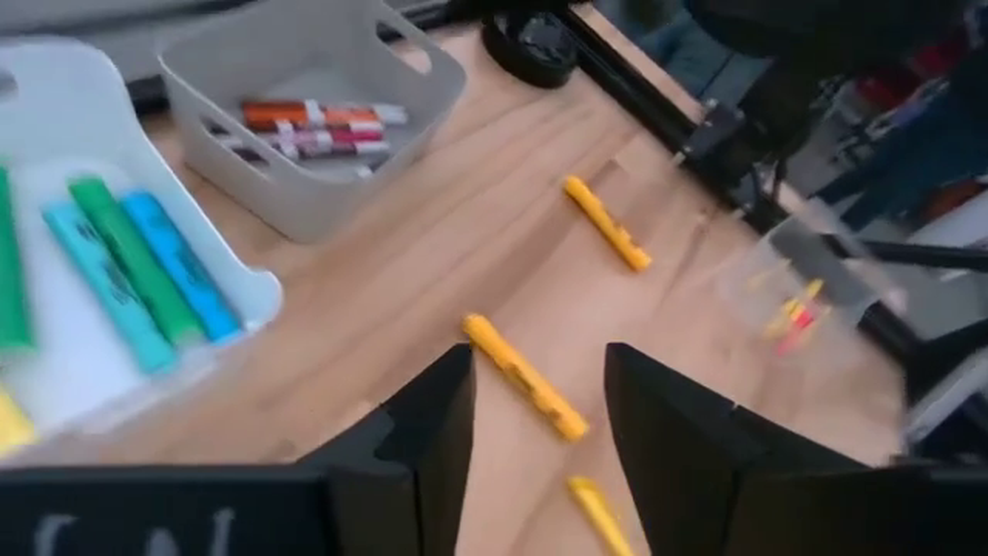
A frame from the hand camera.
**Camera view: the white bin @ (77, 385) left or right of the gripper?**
left

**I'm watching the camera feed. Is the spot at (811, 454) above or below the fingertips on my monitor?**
below

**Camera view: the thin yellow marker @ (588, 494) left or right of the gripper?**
right

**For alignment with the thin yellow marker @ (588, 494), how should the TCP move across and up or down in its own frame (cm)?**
right by 5.3 cm, then down by 20.2 cm

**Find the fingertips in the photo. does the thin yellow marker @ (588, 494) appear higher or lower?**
lower

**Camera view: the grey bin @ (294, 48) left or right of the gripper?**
left

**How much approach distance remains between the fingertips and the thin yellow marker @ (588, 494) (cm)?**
18.0 cm

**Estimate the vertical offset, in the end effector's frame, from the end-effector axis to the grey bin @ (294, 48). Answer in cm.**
up by 9.7 cm

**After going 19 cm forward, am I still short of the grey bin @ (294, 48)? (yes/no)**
yes

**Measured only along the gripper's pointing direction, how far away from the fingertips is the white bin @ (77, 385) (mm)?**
123 mm

